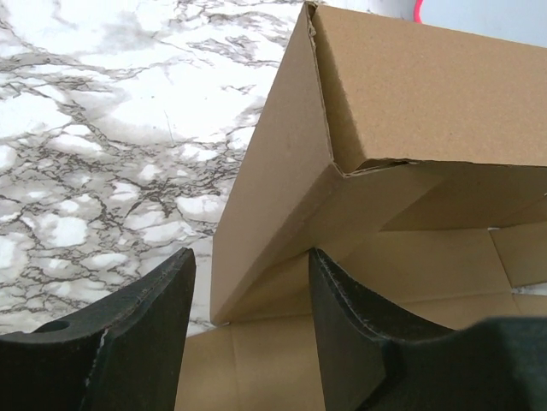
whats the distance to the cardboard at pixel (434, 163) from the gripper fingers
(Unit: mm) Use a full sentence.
Distance from the claw tips to the cardboard at pixel (434, 163) is estimated at 79 millimeters.
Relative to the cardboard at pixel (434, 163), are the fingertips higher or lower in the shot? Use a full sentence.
In the shot, the fingertips appear lower than the cardboard at pixel (434, 163).
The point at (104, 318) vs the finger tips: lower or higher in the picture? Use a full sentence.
In the picture, the point at (104, 318) appears lower than the finger tips.
